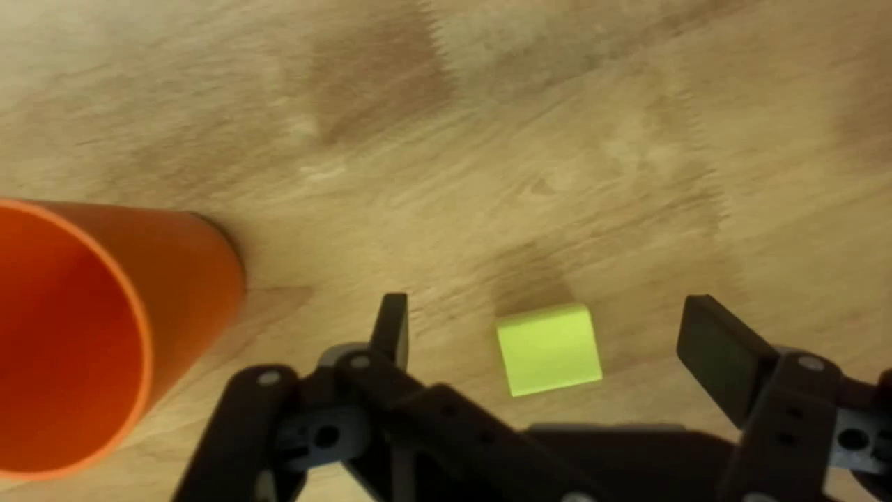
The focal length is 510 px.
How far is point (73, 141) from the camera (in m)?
0.207
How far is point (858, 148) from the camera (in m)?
0.198
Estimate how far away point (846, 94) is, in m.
0.195
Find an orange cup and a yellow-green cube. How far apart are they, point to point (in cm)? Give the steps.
Orange cup: at (189, 265), depth ≈ 16.5 cm
Yellow-green cube: at (550, 351), depth ≈ 18.5 cm
Offset across the image ≈ 12.4 cm
Depth offset = 18.5 - 16.5 = 2.0 cm
Straight-line distance = √(offset across the image² + depth offset²) = √(12.4² + 2.0²) = 12.6 cm
